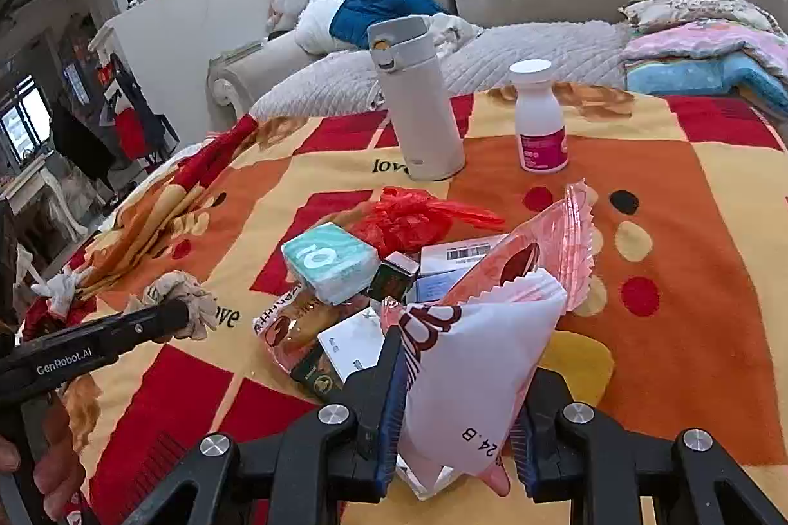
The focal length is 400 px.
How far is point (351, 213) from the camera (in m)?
0.41
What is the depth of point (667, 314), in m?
0.23
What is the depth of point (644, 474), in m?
0.06
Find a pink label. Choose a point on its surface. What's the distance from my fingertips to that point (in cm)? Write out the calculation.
Where the fingertips would meet: at (449, 347), depth ≈ 12.9 cm
Pink label: at (541, 151), depth ≈ 37.0 cm
Forward = object depth - fingertip depth = 37.0 - 12.9 = 24.1 cm
Right of the fingertips ≈ 9.0 cm
Down from the fingertips ≈ -12.0 cm
Total distance = sqrt(forward^2 + right^2 + down^2) = sqrt(24.1^2 + 9.0^2 + (-12.0)^2) = 28.4 cm
